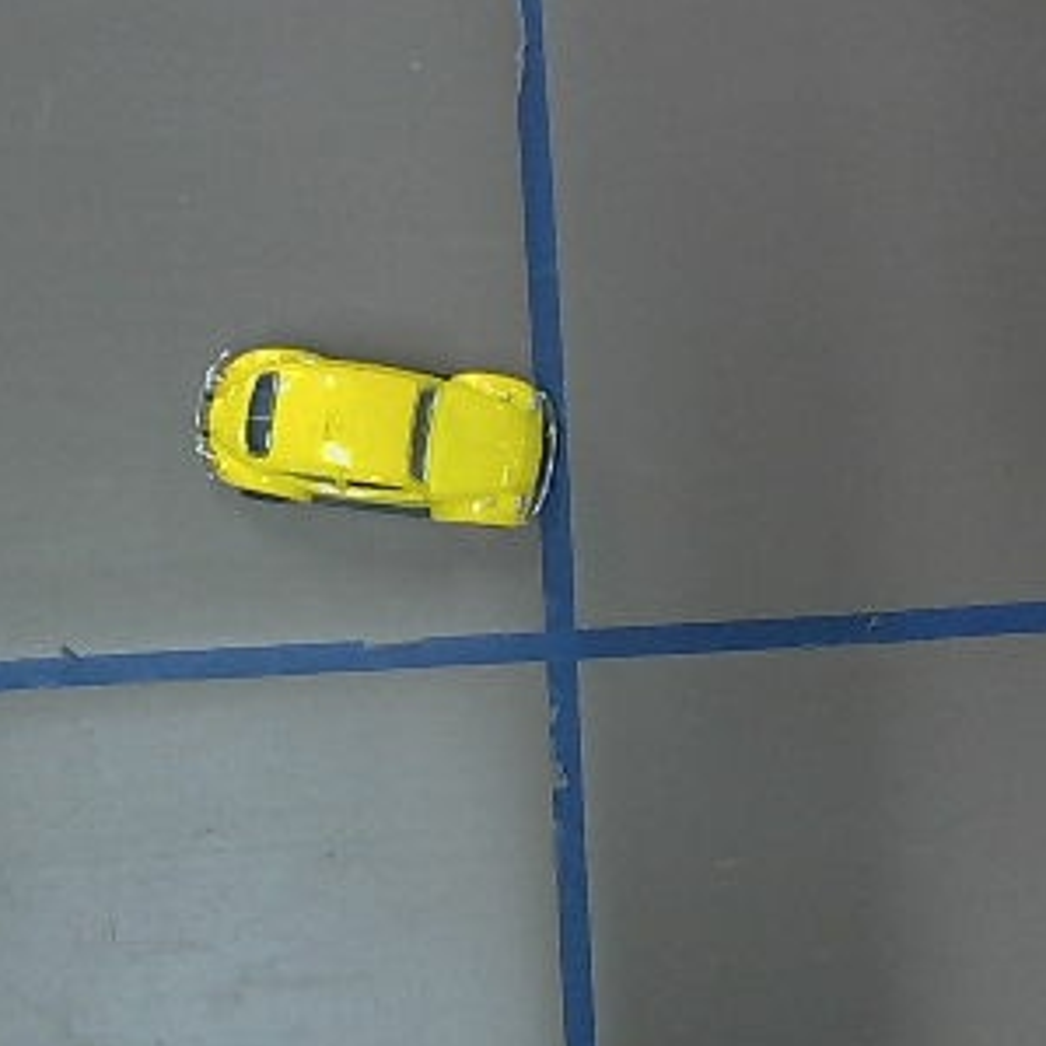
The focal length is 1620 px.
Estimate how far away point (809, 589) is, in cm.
52.6
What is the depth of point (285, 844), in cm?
53.2
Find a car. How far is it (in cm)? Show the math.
Pixel: (302, 425)
Opposite edges: (197, 413), (555, 457)
Size in pixels = √((555 − 197)² + (457 − 413)²) = 361 px
Actual size ≈ 11.3 cm
Distance = focal length × actual size ÷ size in pixels = 1620 × 11.3 ÷ 361 = 50.7 cm
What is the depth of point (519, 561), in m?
0.528
